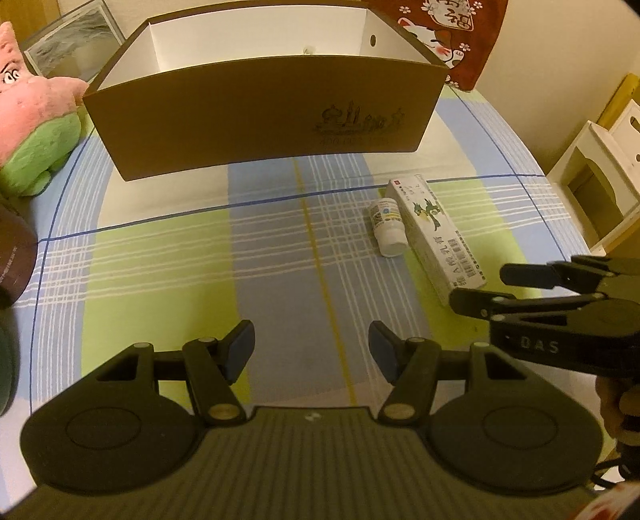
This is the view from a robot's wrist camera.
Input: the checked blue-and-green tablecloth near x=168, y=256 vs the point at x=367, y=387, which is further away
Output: checked blue-and-green tablecloth near x=168, y=256
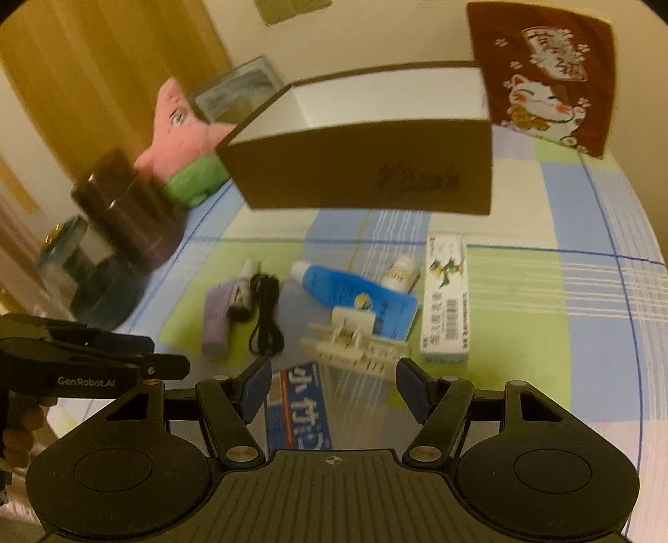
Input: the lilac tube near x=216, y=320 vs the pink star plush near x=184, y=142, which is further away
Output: pink star plush
